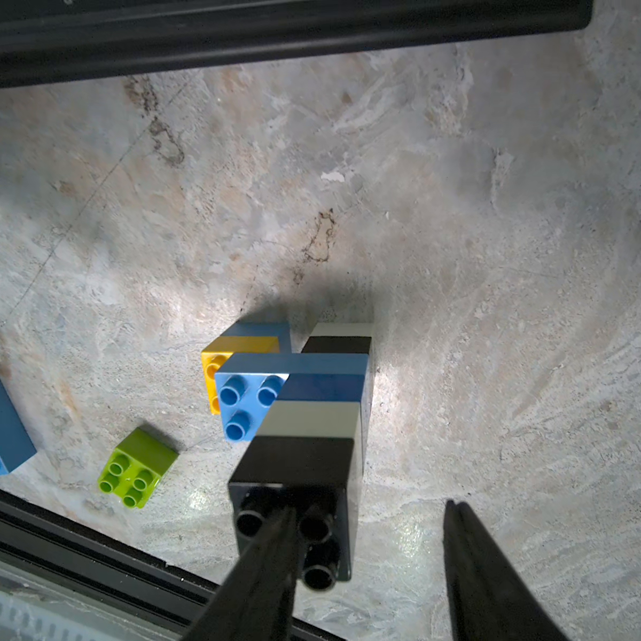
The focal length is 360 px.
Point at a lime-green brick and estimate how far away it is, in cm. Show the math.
Location: (139, 461)
Edge pixels: (112, 454), (157, 483)
Size in the image = √((157 - 112)² + (483 - 454)²) = 54 px
Real size ≈ 3.2 cm
Distance from the camera = focal length × real size / size in the image = 360 × 3.2 / 54 = 21.3 cm
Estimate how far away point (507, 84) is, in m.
0.164
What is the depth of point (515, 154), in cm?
17.3
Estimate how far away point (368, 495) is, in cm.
24.5
